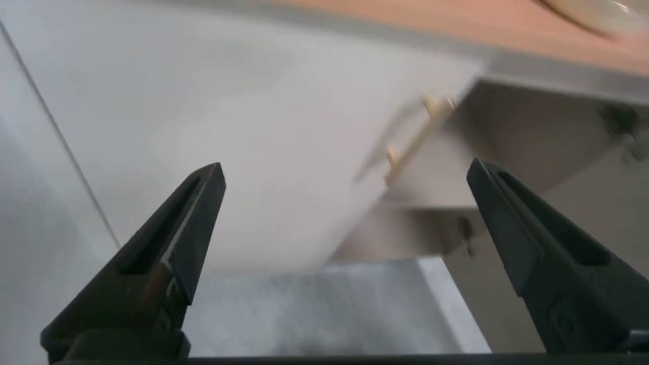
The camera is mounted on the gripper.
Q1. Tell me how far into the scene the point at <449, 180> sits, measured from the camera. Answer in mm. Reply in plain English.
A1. 684 mm from the camera.

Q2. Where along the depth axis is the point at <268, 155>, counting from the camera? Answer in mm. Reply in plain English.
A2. Depth: 365 mm.

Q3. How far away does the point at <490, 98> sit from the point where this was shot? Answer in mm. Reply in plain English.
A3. 785 mm or so.

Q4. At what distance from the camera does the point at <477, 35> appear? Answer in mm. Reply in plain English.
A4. About 238 mm.

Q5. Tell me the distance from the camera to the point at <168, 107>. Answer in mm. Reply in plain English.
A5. Maybe 263 mm.

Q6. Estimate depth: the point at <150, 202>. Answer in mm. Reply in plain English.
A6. Its depth is about 393 mm.

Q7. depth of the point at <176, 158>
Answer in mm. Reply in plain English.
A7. It's roughly 327 mm from the lens.

